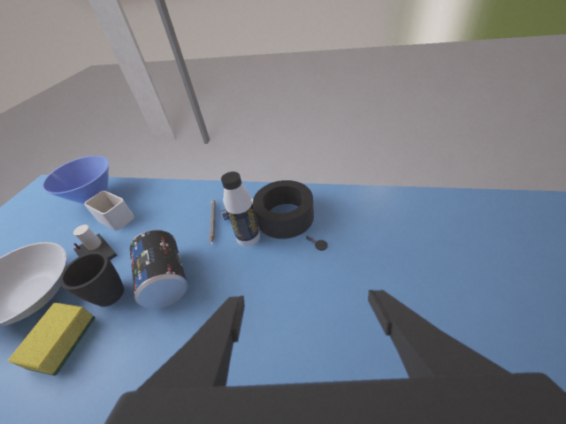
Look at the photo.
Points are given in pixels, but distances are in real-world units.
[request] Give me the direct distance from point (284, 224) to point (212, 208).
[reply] About 179 millimetres.
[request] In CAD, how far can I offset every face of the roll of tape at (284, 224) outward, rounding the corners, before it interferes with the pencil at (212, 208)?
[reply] About 82 millimetres.
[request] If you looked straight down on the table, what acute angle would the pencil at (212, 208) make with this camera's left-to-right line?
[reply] About 81°.
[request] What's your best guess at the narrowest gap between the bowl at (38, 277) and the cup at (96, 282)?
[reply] About 34 millimetres.
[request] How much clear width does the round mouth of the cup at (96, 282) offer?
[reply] About 58 millimetres.
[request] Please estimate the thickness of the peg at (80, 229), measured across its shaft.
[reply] About 26 millimetres.
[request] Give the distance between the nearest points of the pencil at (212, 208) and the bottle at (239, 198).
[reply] About 42 millimetres.
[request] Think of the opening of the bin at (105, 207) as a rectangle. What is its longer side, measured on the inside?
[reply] About 72 millimetres.
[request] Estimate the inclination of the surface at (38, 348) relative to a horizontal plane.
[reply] About 0°.
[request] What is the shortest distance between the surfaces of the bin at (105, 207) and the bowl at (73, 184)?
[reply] About 17 millimetres.
